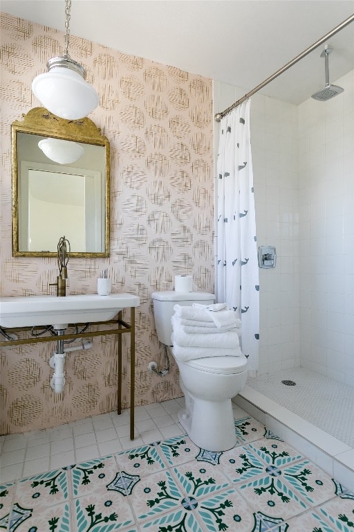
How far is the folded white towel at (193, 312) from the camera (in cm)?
167.6
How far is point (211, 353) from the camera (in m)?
1.609
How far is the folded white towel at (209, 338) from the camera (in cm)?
162.6
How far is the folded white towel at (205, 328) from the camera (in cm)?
164.8
